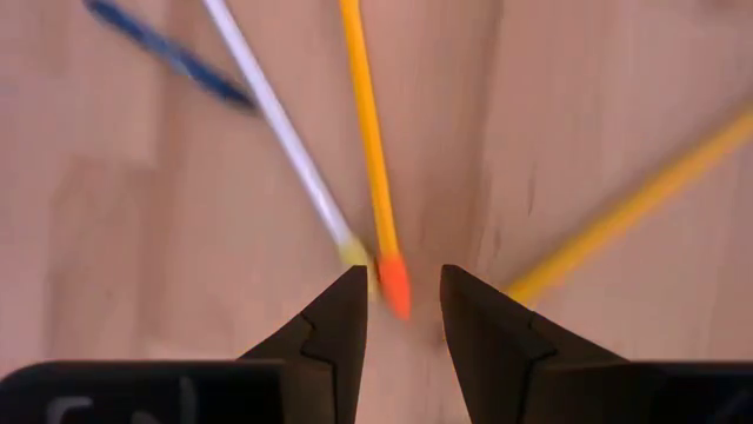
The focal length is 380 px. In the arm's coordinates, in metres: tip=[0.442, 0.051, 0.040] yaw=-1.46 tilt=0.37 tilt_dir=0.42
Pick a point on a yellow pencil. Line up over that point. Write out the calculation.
Yellow pencil: at (393, 272)
Where the gripper would land: (413, 259)
Gap right in the image: about -0.008 m
Gap up in the image: about -0.004 m
Image right, in the arm's axes = (cos(yaw), sin(yaw)) = (cos(-1.46), sin(-1.46)) = (0.111, -0.994)
Image up, in the arm's axes = (-sin(yaw), cos(yaw)) = (0.994, 0.111)
Move = gap right * image right + gap up * image up = -0.008 * (0.111, -0.994) + (-0.004) * (0.994, 0.111) = (-0.005, 0.008) m
Target = tip + move = (0.442, 0.051) + (-0.005, 0.008) = (0.437, 0.059) m
Distance to move = sqrt((-0.005)^2 + 0.008^2) = 0.009 m
Lined up before the move (within 0.02 m)? 0.009 < 0.02, so yes
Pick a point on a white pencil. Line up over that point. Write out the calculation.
White pencil: at (351, 249)
Where the gripper would land: (413, 259)
Gap right in the image: about -0.024 m
Gap up in the image: about 0.005 m
Image right, in the arm's axes = (cos(yaw), sin(yaw)) = (cos(-1.46), sin(-1.46)) = (0.111, -0.994)
Image up, in the arm's axes = (-sin(yaw), cos(yaw)) = (0.994, 0.111)
Move = gap right * image right + gap up * image up = -0.024 * (0.111, -0.994) + 0.005 * (0.994, 0.111) = (0.002, 0.024) m
Target = tip + move = (0.442, 0.051) + (0.002, 0.024) = (0.444, 0.075) m
Distance to move = sqrt(0.002^2 + 0.024^2) = 0.024 m
Lined up before the move (within 0.02 m)? 0.024 >= 0.02, so no
